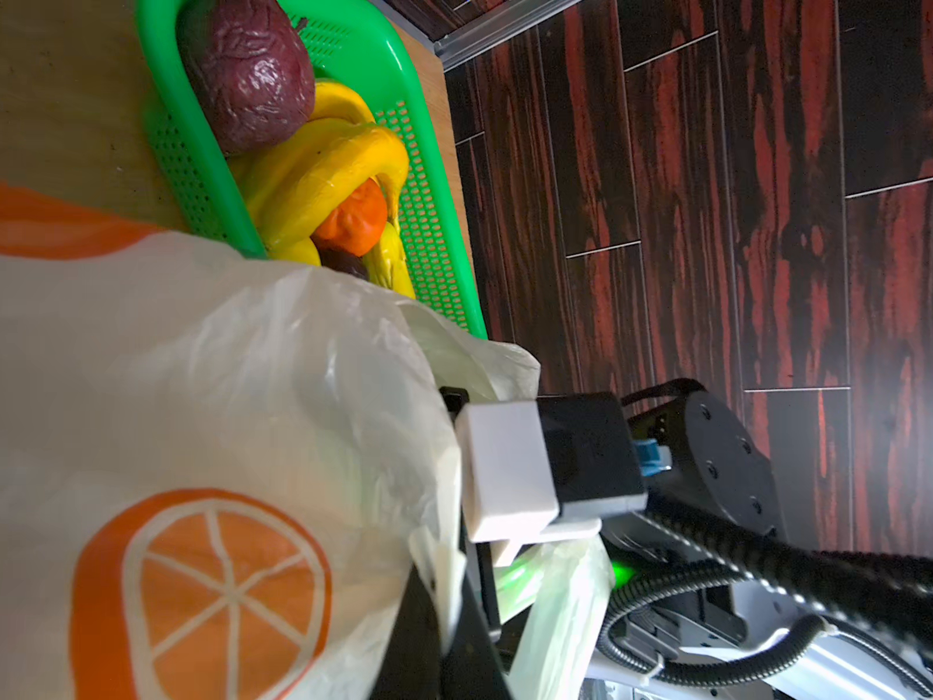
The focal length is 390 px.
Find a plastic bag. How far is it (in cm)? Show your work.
Position in the image: (571, 601)
Edges: (531, 611), (599, 629)
Size in pixels = √((599 - 531)² + (629 - 611)²) = 70 px
Actual size ≈ 3.3 cm
Distance = focal length · actual size / size in pixels = 390 · 3.3 / 70 = 18.4 cm
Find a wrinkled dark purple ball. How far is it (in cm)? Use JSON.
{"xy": [245, 54], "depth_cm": 20.6}
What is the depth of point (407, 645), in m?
0.064
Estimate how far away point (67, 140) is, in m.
0.230
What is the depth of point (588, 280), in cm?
63.5
